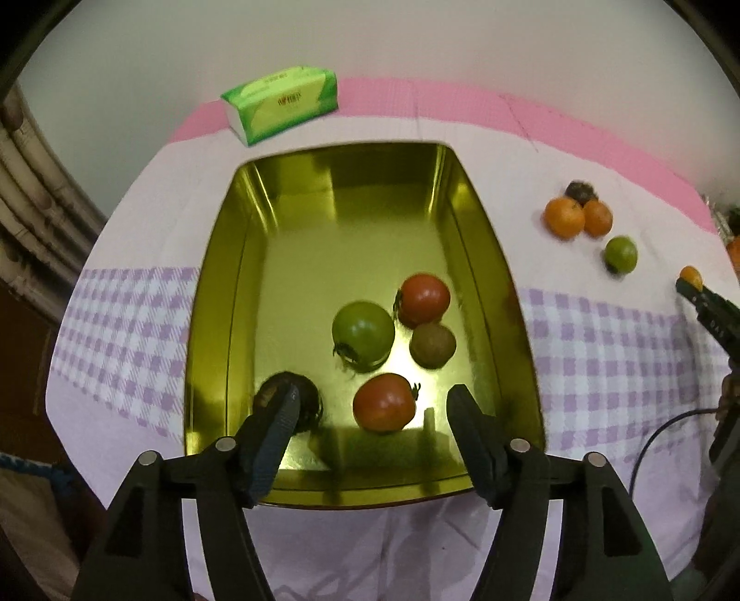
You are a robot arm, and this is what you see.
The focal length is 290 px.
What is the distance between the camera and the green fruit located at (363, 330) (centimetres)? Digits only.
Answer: 14.8
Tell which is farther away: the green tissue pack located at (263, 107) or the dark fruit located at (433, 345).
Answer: green tissue pack
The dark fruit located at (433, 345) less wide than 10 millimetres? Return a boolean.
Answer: false
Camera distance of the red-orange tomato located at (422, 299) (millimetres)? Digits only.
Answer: 164
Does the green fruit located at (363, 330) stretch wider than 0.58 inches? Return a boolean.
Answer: true
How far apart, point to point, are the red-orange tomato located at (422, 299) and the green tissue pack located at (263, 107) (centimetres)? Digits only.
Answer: 28.9
